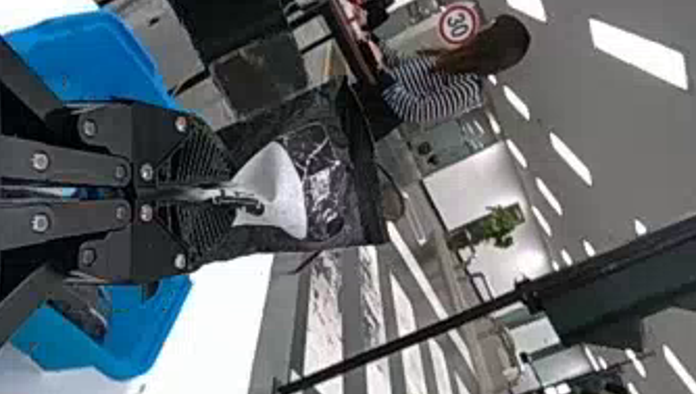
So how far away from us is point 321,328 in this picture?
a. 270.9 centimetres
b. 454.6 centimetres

a

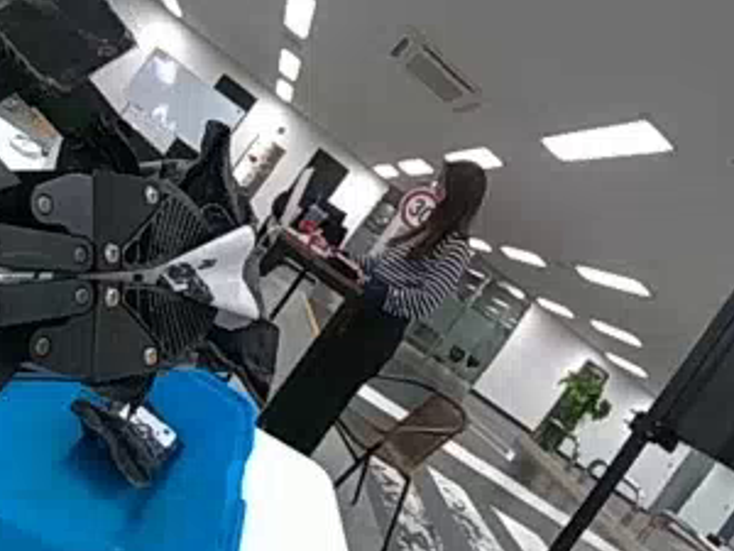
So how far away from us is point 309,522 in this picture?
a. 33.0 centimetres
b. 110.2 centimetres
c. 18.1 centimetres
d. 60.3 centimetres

d

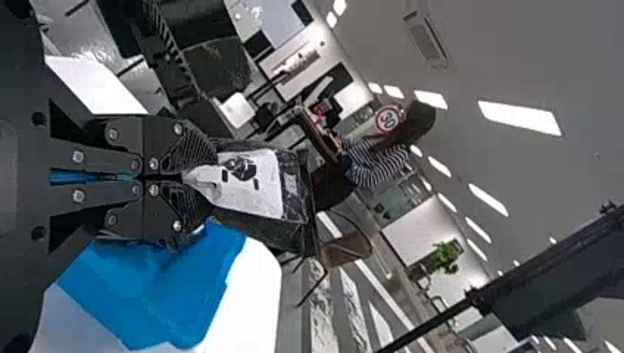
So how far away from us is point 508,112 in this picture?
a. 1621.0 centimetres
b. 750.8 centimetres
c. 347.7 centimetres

c

